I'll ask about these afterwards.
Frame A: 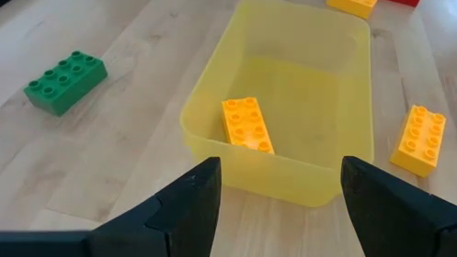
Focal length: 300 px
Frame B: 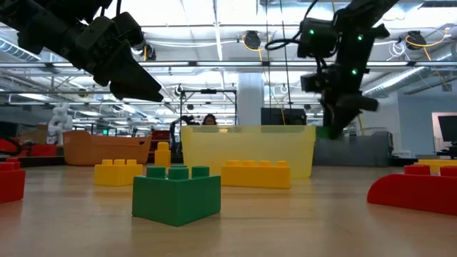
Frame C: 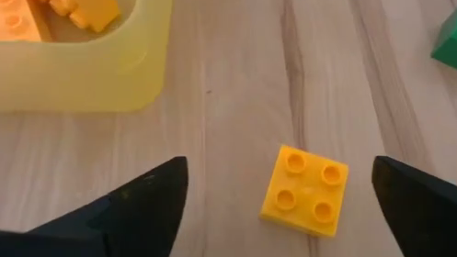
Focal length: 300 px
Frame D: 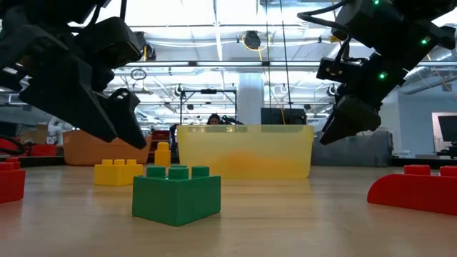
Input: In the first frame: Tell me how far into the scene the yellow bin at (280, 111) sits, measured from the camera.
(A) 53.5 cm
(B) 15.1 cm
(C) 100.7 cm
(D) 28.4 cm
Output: D
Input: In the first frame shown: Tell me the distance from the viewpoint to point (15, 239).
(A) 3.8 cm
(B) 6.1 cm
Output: A
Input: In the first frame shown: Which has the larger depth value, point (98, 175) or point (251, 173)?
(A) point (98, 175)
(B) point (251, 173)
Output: A
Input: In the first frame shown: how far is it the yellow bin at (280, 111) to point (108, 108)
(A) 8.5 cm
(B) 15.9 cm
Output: B
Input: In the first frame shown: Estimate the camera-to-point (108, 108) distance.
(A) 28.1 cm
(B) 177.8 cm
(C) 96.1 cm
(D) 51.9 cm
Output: A
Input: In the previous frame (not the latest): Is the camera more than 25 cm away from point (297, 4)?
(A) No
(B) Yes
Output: A
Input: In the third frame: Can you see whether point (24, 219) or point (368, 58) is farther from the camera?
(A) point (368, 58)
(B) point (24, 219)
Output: A
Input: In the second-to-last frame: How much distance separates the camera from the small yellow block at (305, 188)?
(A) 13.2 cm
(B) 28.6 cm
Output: A
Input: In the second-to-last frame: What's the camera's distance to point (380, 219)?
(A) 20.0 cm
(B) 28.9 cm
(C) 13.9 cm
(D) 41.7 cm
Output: C
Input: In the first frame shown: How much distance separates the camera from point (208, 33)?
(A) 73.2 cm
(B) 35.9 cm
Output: B
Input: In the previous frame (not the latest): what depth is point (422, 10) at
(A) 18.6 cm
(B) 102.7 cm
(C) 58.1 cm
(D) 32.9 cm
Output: A
